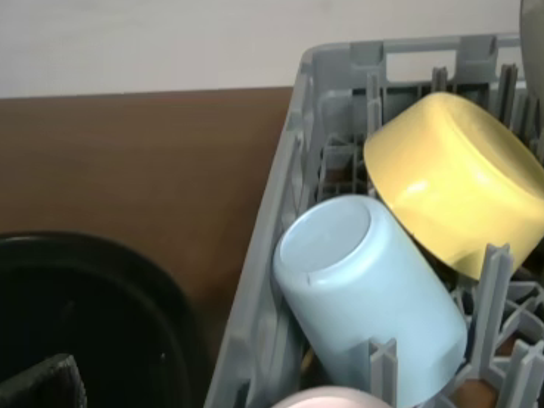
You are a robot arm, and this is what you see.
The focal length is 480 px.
**Which one is less deep in the scene, point (528,43) or point (522,168)?**
Point (522,168).

**Which lies at a shorter distance from the camera: point (241,245) or point (285,130)?**
Point (285,130).

**Depth to point (52,287), please. A rough figure will do.**
About 365 millimetres.

**Say how far point (522,168) is from point (241,245). A rough figure will do.**
About 213 millimetres.

**What distance separates point (121,181) from the camera? A rough figure will do.**
About 487 millimetres.

